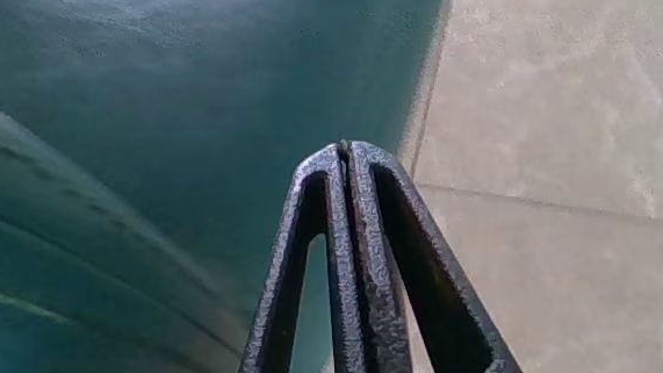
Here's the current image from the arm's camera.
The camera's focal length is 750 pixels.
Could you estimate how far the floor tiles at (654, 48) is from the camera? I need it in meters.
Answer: 1.146 meters.
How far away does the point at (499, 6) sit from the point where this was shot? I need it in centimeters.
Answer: 122.0 centimeters.
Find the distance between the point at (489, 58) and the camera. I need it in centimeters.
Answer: 114.5 centimeters.
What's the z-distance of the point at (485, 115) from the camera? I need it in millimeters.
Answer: 1067 millimeters.
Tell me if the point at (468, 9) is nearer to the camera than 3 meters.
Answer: Yes.
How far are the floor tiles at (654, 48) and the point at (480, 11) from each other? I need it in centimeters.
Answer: 26.6 centimeters.
